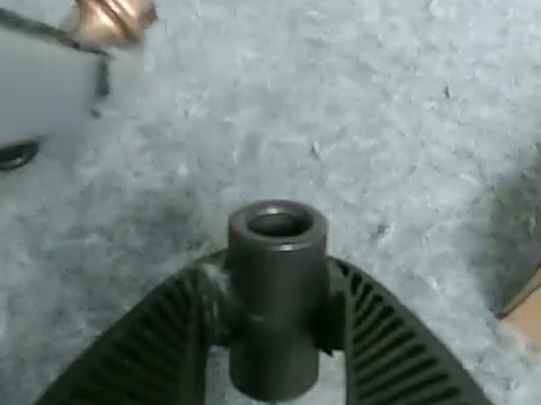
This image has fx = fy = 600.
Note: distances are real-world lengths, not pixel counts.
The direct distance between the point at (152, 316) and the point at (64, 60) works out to 4.5 cm.
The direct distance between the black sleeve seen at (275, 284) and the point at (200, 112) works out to 15.0 cm.
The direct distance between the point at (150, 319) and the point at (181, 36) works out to 18.6 cm.
